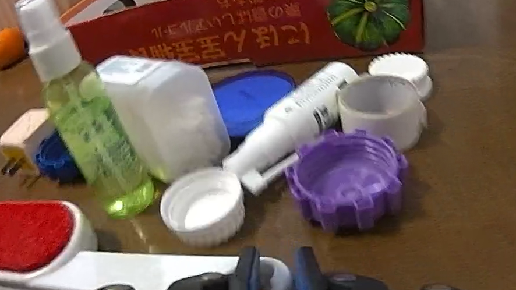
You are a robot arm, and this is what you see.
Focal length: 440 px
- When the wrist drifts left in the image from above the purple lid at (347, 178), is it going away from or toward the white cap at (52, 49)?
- toward
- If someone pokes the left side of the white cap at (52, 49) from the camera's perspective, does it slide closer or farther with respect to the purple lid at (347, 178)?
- closer
